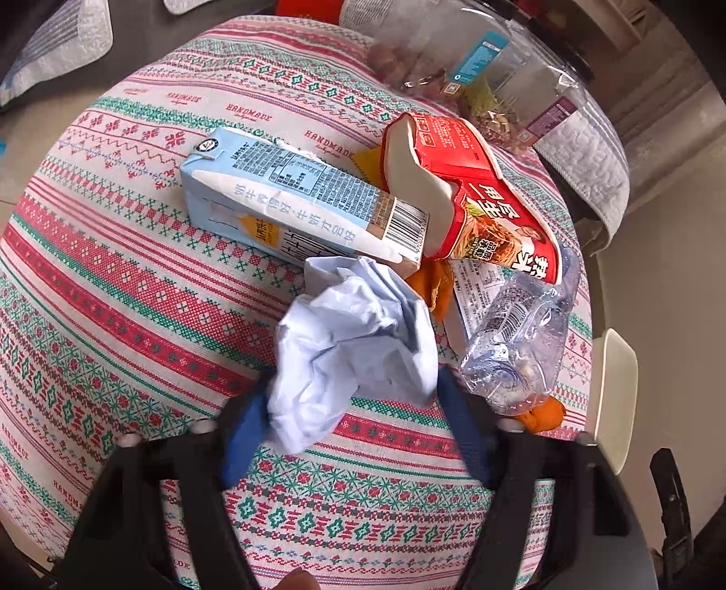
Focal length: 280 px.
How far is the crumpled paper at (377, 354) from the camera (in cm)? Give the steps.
True size ~ 6.0 cm
Edge pixels: (276, 356), (437, 354)
Size in pixels = sqrt((437 - 276)**2 + (356 - 354)**2) = 161 px
Depth = focal length * true size / size in pixels = 280 * 6.0 / 161 = 10.4 cm
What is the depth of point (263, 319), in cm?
14.5
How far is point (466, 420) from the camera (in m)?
0.08
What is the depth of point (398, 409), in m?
0.16
